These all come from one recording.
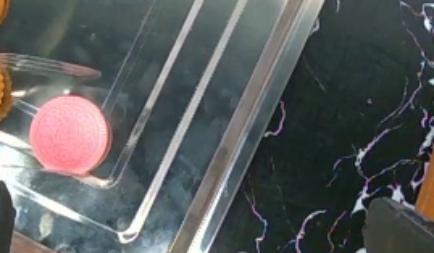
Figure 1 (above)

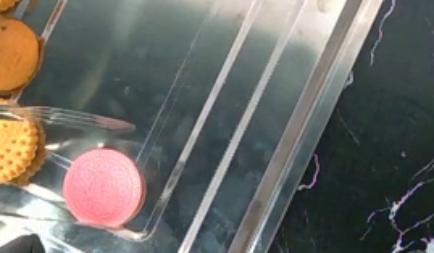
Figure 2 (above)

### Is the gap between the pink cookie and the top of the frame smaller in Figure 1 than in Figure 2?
yes

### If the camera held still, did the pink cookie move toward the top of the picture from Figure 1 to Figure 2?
no

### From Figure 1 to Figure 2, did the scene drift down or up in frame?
down

